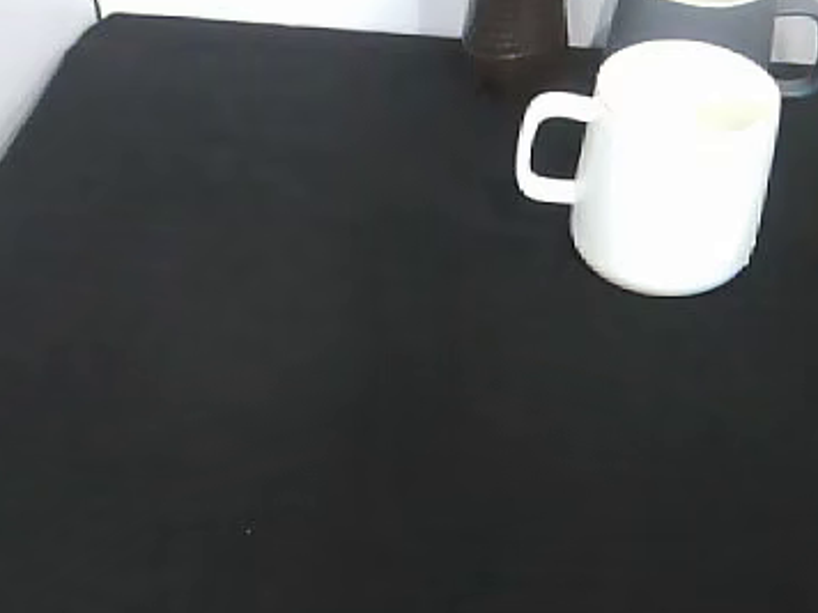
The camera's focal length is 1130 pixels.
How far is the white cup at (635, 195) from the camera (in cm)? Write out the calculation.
Real span ~ 11.3 cm
Edges: (618, 283), (667, 42)
Span in pixels = sqrt((667 - 618)**2 + (283 - 42)**2) = 246 px
Distance from the camera = focal length * real span / span in pixels = 1130 * 11.3 / 246 = 51.9 cm
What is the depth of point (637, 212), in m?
0.484
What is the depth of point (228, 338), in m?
0.475
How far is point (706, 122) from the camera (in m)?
0.516
